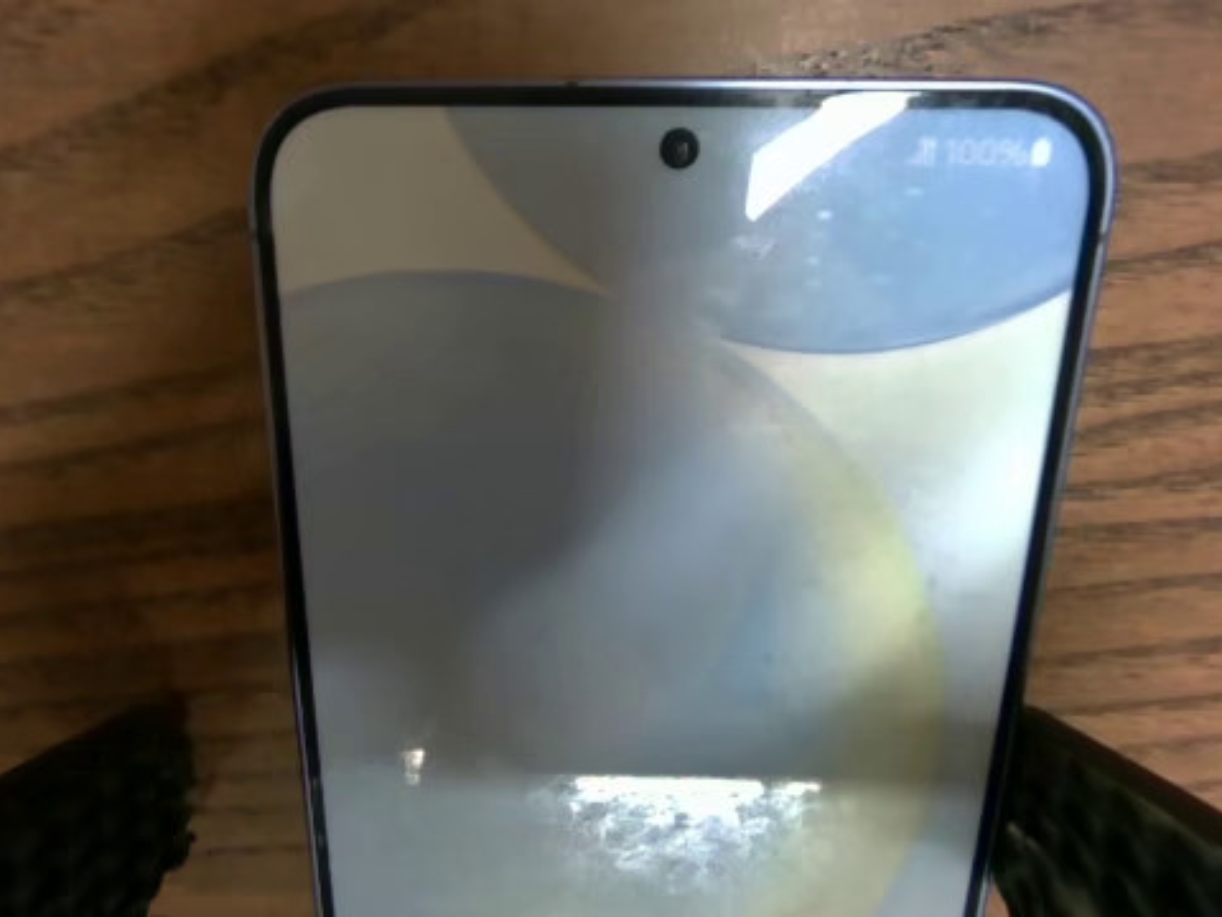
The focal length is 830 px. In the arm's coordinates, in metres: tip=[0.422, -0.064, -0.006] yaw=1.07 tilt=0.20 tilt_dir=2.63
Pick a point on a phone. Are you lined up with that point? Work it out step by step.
Phone: at (678, 314)
Spot straight below the gripper: (551, 752)
Gap right in the picture ≈ 0.011 m
Gap up in the picture ≈ 0.051 m
Picture right, in the arm's axes = (cos(yaw), sin(yaw)) = (cos(1.07), sin(1.07)) = (0.480, 0.877)
Picture up, in the arm's axes = (-sin(yaw), cos(yaw)) = (-0.877, 0.480)
Move = gap right · picture right + gap up · picture up = 0.011 · (0.480, 0.877) + 0.051 · (-0.877, 0.480) = (-0.039, 0.034) m
New position = tip + move = (0.422, -0.064) + (-0.039, 0.034) = (0.383, -0.030) m
Length of the move = √((-0.039)² + 0.034²) = 0.052 m
Lined up (within 0.02 m)? 0.052 ≥ 0.02, so no
